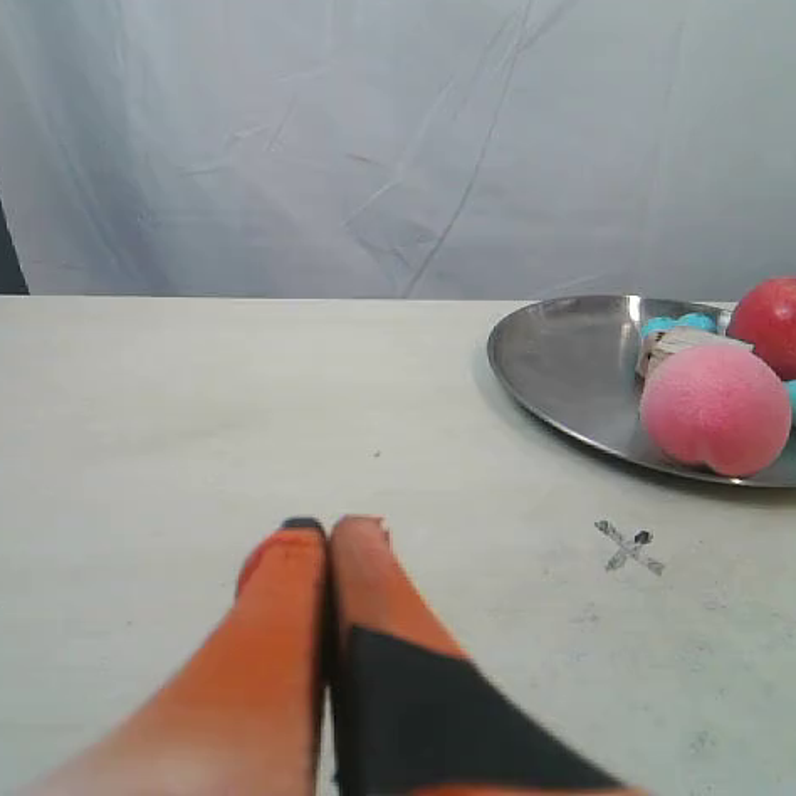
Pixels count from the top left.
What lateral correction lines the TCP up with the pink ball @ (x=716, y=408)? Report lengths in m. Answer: 0.212 meters right.
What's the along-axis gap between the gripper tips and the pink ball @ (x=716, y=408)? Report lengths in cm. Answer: 31.4 centimeters.
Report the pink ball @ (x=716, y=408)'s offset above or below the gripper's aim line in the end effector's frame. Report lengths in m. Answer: 0.114 meters down.
